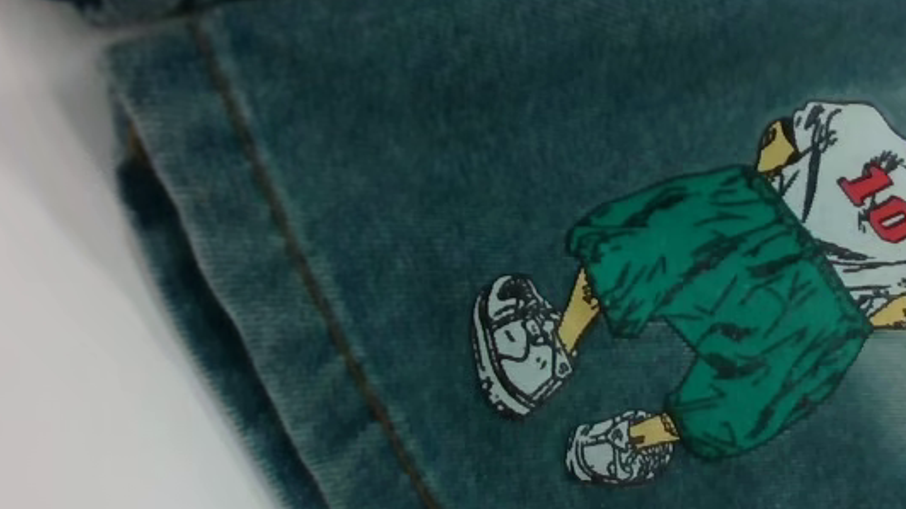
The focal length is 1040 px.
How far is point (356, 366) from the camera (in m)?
0.184
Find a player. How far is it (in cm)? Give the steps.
Pixel: (779, 261)
Endpoints: (686, 175), (805, 413)
Size in pixels = sqrt((805 - 686)^2 + (413 - 175)^2) = 266 px
Physical size ≈ 5.9 cm
Depth = focal length * physical size / size in pixels = 1040 * 5.9 / 266 = 23.1 cm
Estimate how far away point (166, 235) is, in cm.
17.6
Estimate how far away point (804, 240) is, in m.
0.238
